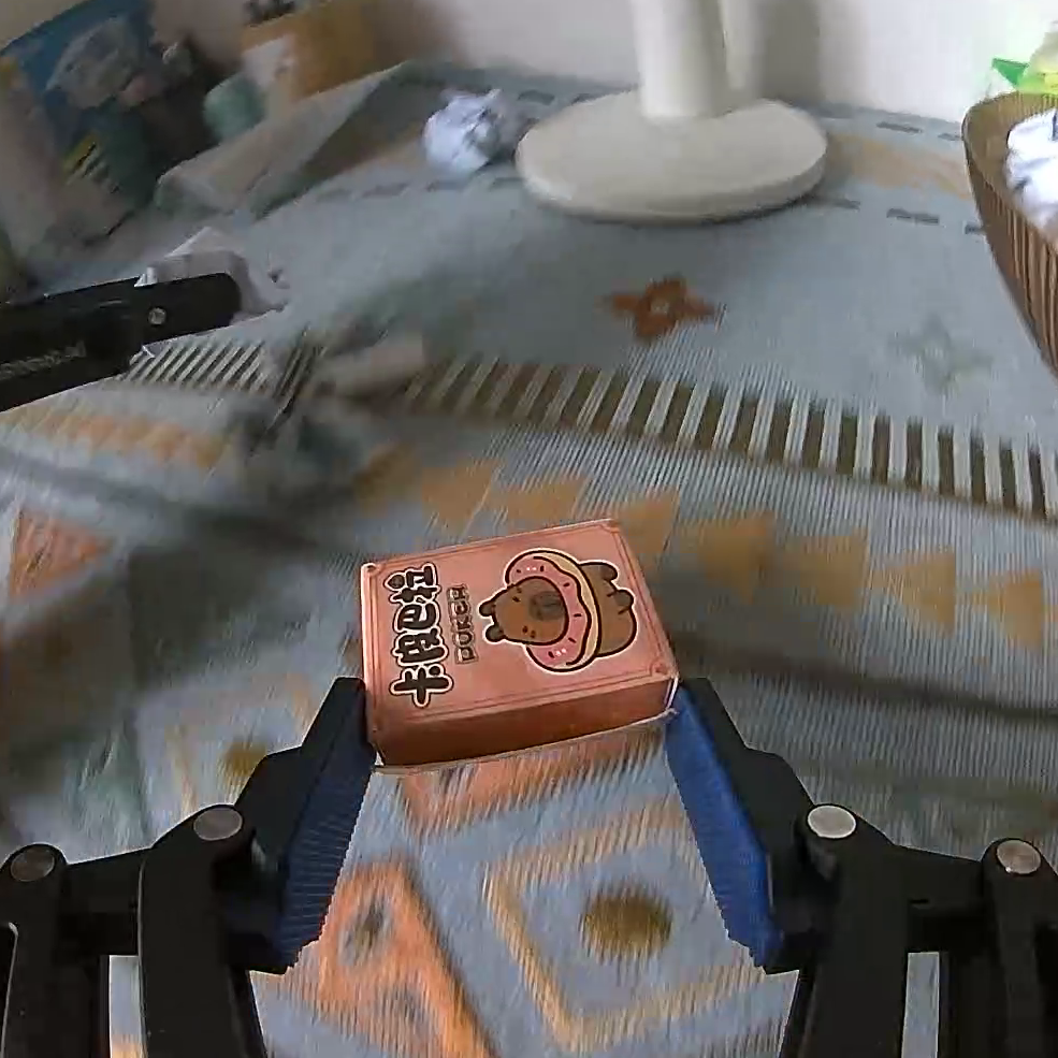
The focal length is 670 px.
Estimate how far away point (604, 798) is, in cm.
13.0
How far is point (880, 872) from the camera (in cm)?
6.1
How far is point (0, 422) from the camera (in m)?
0.300
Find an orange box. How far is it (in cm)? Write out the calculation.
Position in the image: (517, 642)
Endpoints: (364, 672), (656, 614)
Span in the image = sqrt((656 - 364)^2 + (672 - 614)^2) = 298 px
True span: about 5.1 cm
Depth = focal length * true span / span in the image = 670 * 5.1 / 298 = 11.5 cm
